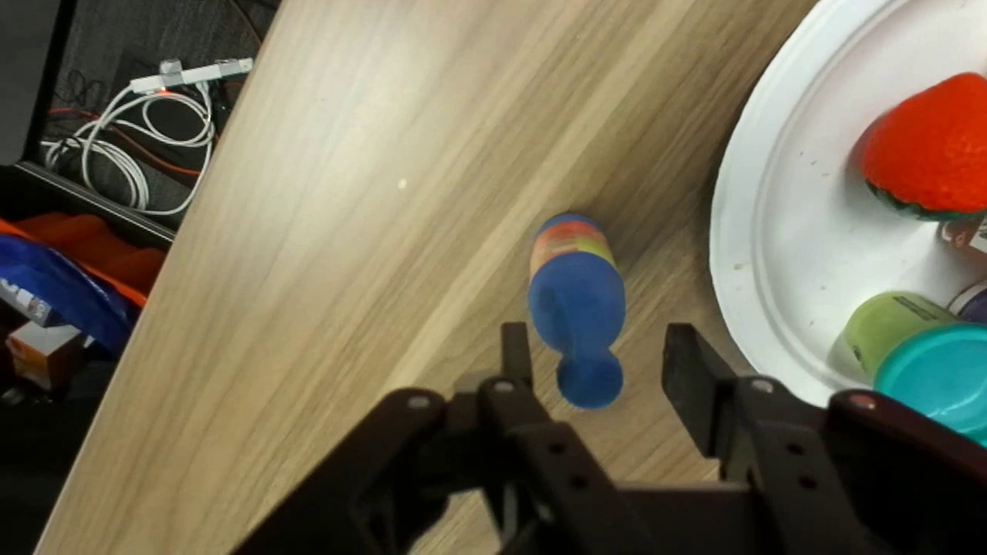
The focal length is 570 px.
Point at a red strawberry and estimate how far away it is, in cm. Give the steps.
Position in the image: (928, 146)
Edges: (917, 93), (917, 216)
Size in the image = 216 - 93 = 123 px
Physical size ≈ 4.3 cm
Distance = focal length * physical size / size in the image = 570 * 4.3 / 123 = 19.9 cm
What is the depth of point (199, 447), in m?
0.31
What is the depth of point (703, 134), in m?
0.23
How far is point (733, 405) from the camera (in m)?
0.12
